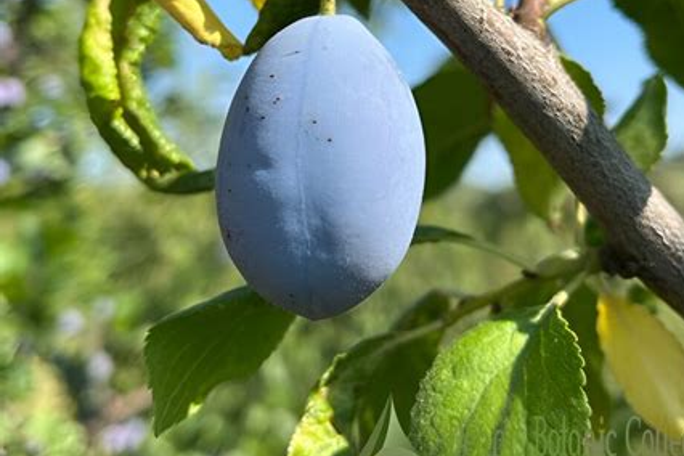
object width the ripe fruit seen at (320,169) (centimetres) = 3.2
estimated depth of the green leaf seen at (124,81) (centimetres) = 28.6
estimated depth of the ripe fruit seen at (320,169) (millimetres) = 231
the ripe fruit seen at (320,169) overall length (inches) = 1.8
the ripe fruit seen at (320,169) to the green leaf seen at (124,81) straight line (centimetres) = 7.0
